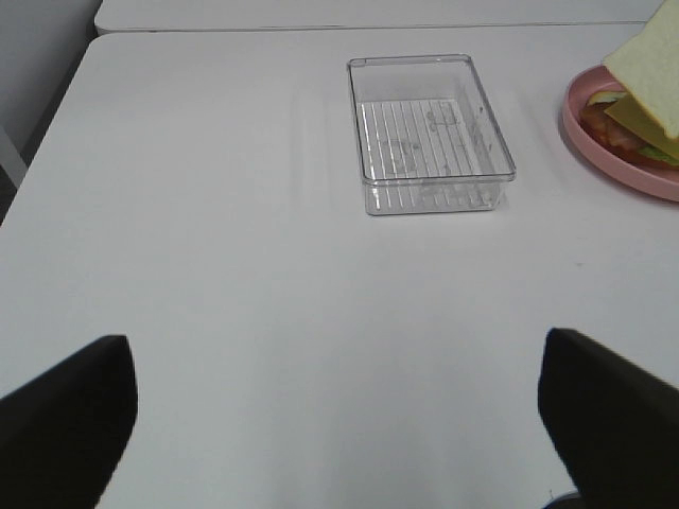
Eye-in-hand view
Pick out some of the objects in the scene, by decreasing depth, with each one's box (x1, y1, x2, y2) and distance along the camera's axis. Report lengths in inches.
clear plastic basket: [348, 54, 516, 215], 21.8 in
sandwich: [580, 0, 679, 171], 20.2 in
pink plate: [562, 66, 679, 201], 18.8 in

